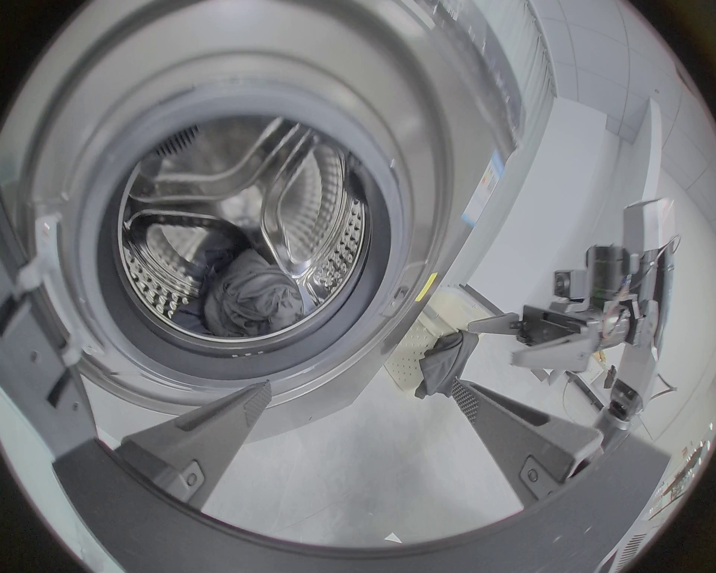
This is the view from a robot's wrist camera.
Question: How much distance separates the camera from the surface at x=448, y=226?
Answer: 9.7 inches

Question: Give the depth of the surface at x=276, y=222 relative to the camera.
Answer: 15.8 inches

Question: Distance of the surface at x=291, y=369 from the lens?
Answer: 10.4 inches

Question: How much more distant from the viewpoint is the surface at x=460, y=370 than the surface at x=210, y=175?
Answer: 9.7 inches

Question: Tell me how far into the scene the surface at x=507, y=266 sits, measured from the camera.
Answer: 73.2 inches

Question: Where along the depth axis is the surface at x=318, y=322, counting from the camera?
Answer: 12.5 inches

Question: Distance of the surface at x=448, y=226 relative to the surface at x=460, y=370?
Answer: 18.6 inches

